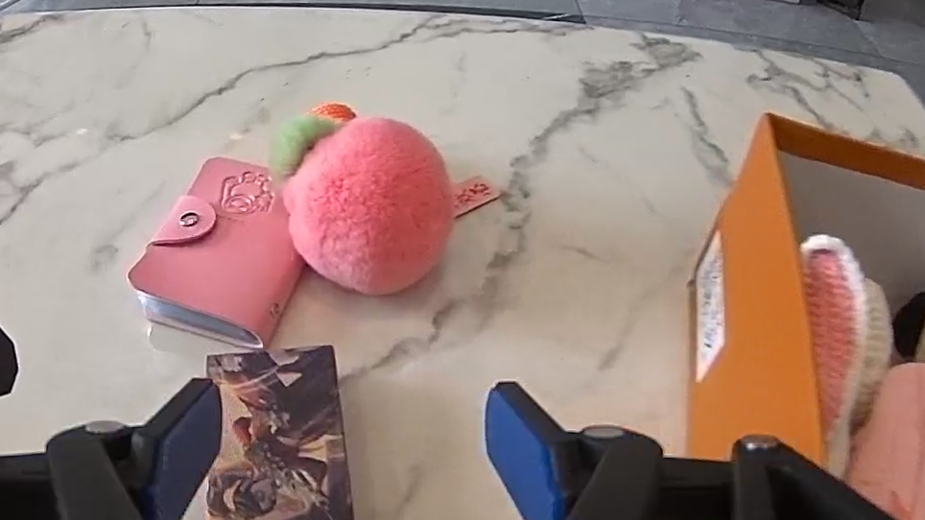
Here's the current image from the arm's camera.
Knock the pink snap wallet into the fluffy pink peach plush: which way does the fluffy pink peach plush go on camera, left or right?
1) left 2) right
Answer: 2)
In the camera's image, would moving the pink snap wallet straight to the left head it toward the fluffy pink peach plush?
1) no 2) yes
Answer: 1)
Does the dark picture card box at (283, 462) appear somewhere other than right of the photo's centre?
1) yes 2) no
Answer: 1)
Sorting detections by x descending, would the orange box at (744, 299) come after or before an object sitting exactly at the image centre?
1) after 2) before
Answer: 2)
